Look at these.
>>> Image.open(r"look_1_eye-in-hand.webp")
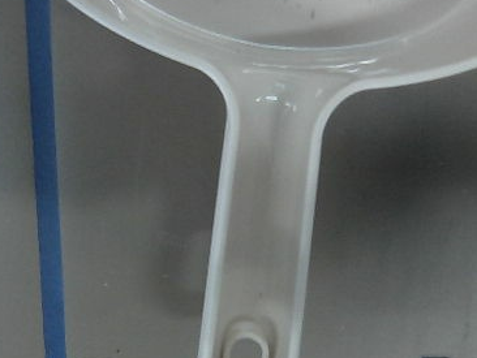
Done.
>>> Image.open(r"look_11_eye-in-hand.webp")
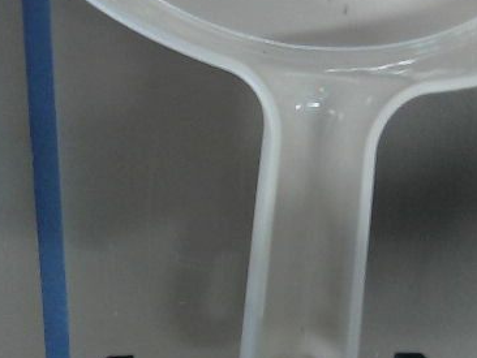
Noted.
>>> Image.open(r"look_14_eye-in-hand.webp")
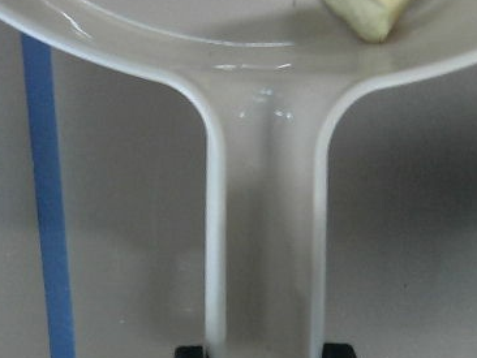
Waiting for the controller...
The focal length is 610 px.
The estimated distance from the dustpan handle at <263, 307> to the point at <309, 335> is 1.6 cm.
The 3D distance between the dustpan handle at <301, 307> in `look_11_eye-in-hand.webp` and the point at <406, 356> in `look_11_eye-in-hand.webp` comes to 3.6 cm.
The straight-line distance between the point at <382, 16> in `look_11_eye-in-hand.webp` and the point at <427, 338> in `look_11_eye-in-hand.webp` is 12.8 cm.
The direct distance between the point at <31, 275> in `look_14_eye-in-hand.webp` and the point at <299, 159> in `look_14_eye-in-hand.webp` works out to 12.2 cm.
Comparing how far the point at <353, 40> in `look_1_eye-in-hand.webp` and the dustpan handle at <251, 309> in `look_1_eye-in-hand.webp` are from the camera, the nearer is the dustpan handle at <251, 309> in `look_1_eye-in-hand.webp`.
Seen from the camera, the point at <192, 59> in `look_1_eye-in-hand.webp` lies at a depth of 18.6 cm.
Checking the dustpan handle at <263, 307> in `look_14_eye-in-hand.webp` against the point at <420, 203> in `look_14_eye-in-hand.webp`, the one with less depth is the dustpan handle at <263, 307> in `look_14_eye-in-hand.webp`.
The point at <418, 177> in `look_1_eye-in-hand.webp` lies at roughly 26.3 cm from the camera.
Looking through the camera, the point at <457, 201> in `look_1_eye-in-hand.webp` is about 26.5 cm away.
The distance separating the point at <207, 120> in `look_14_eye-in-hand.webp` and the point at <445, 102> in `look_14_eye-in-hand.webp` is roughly 10.5 cm.
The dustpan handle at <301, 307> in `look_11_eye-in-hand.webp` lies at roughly 17.1 cm from the camera.
